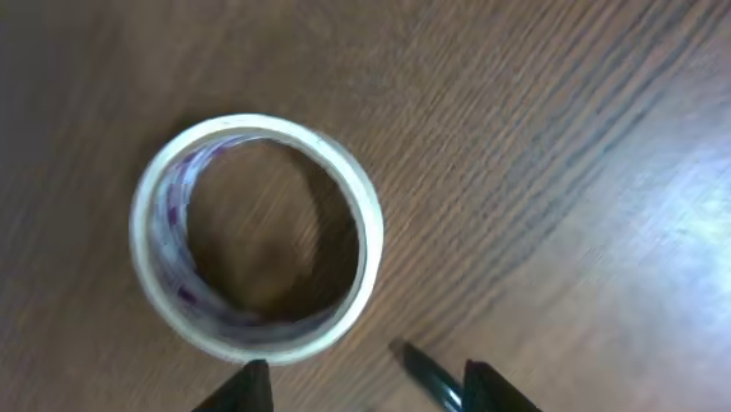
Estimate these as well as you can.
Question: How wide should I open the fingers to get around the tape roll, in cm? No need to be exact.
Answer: 9

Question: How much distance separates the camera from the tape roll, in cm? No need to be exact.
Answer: 16

